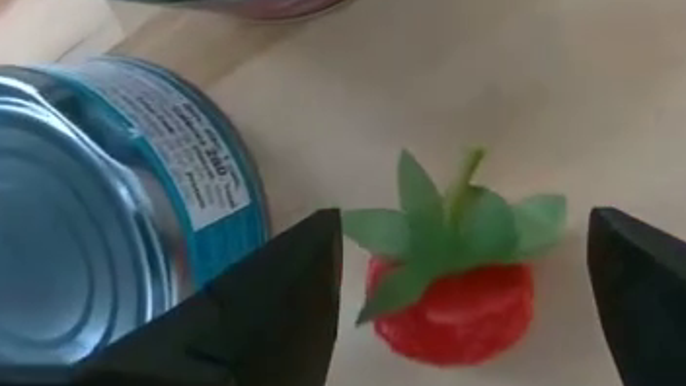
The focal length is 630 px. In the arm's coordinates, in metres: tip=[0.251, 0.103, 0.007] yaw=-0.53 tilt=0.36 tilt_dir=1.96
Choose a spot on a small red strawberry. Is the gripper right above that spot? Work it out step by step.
Small red strawberry: at (451, 310)
Where the gripper would land: (487, 204)
Error right in the picture ≈ -0.005 m
Error up in the picture ≈ -0.019 m
Picture right, in the arm's axes = (cos(yaw), sin(yaw)) = (cos(-0.53), sin(-0.53)) = (0.863, -0.506)
Picture up, in the arm's axes = (-sin(yaw), cos(yaw)) = (0.506, 0.863)
Move = error right · picture right + error up · picture up = -0.005 · (0.863, -0.506) + (-0.019) · (0.506, 0.863) = (-0.014, -0.014) m
New position = tip + move = (0.251, 0.103) + (-0.014, -0.014) = (0.237, 0.089) m
Length of the move = √((-0.014)² + (-0.014)²) = 0.01980 m
Lined up (within 0.02 m)? 0.01980 < 0.02, so yes
